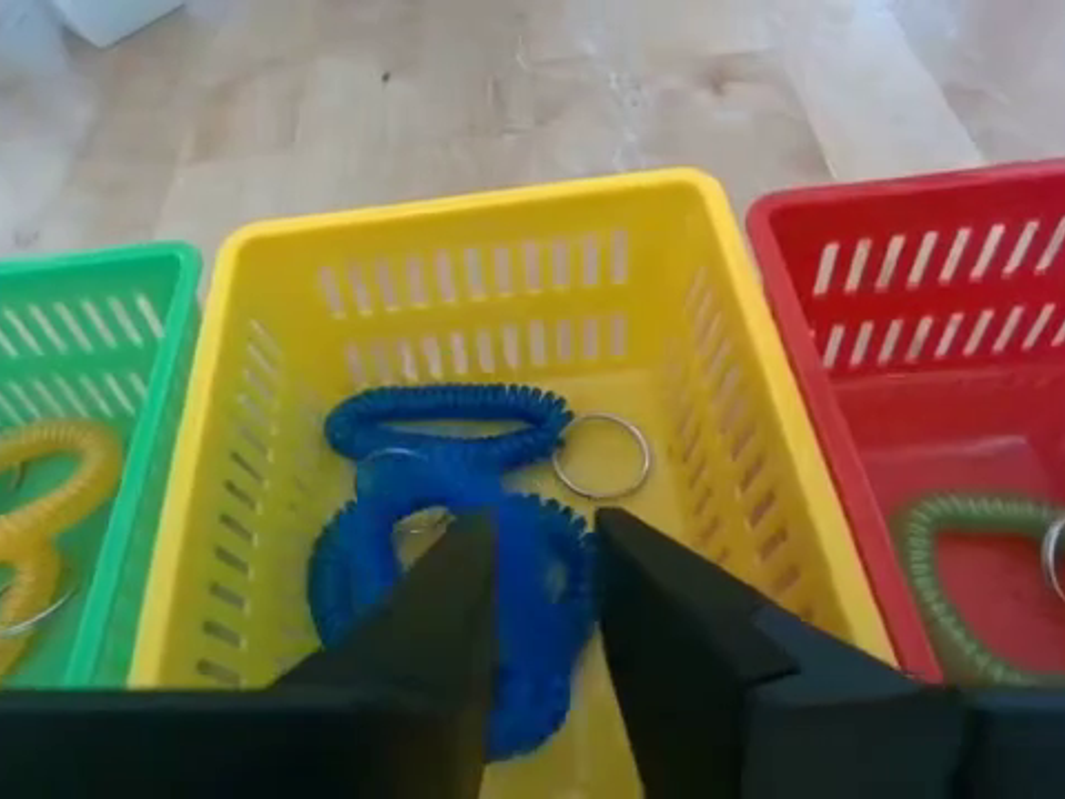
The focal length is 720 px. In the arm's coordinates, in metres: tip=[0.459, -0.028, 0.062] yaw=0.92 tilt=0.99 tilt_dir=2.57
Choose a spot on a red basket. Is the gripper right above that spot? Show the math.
Red basket: at (997, 400)
Where the gripper would land: (545, 632)
Error right in the picture ≈ 0.115 m
Error up in the picture ≈ 0.057 m
Picture right, in the arm's axes = (cos(yaw), sin(yaw)) = (cos(0.92), sin(0.92)) = (0.606, 0.796)
Picture up, in the arm's axes = (-sin(yaw), cos(yaw)) = (-0.796, 0.606)
Move = error right * picture right + error up * picture up = 0.115 * (0.606, 0.796) + 0.057 * (-0.796, 0.606) = (0.024, 0.126) m
New position = tip + move = (0.459, -0.028) + (0.024, 0.126) = (0.483, 0.098) m
Length of the move = sqrt(0.024^2 + 0.126^2) = 0.128 m
Lined up (within 0.02 m)? 0.128 >= 0.02, so no
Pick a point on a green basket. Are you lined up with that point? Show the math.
Green basket: at (87, 307)
Where the gripper would land: (545, 632)
Error right in the picture ≈ -0.108 m
Error up in the picture ≈ 0.075 m
Picture right, in the arm's axes = (cos(yaw), sin(yaw)) = (cos(0.92), sin(0.92)) = (0.606, 0.796)
Picture up, in the arm's axes = (-sin(yaw), cos(yaw)) = (-0.796, 0.606)
Move = error right * picture right + error up * picture up = -0.108 * (0.606, 0.796) + 0.075 * (-0.796, 0.606) = (-0.125, -0.041) m
New position = tip + move = (0.459, -0.028) + (-0.125, -0.041) = (0.334, -0.069) m
Length of the move = sqrt((-0.125)^2 + (-0.041)^2) = 0.132 m
Lined up (within 0.02 m)? 0.132 >= 0.02, so no
